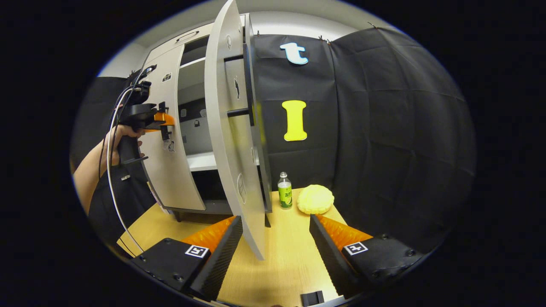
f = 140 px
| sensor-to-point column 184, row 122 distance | 30.2 centimetres. |
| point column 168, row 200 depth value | 22.6 centimetres. |
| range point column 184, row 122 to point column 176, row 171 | 17.8 centimetres. |
